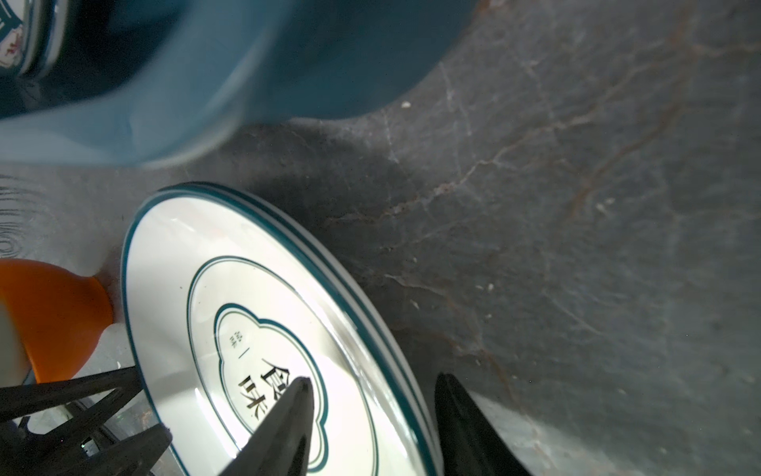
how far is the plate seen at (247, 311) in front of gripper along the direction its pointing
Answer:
I'd say 40 mm.
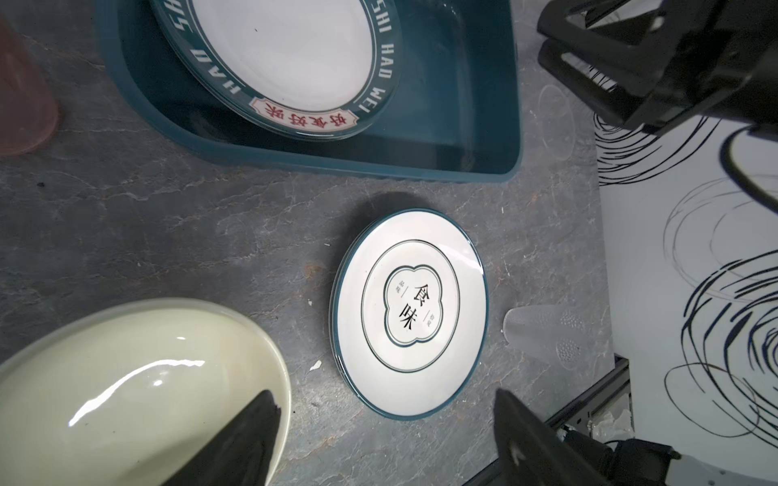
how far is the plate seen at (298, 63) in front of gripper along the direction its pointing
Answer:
I'd say 218 mm.
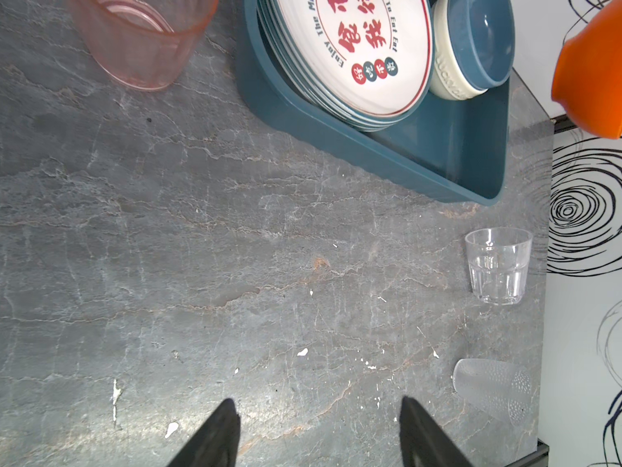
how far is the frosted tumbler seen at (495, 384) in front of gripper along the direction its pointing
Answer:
I'd say 186 mm.
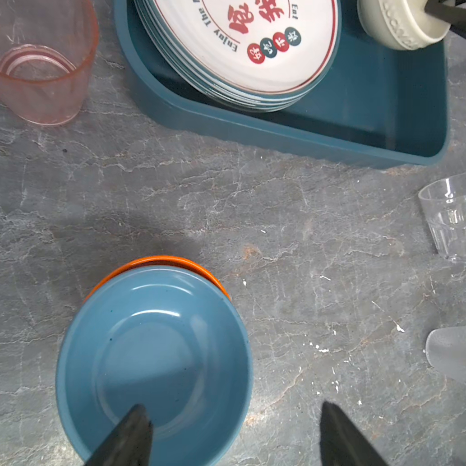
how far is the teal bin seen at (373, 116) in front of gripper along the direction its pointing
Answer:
I'd say 350 mm.
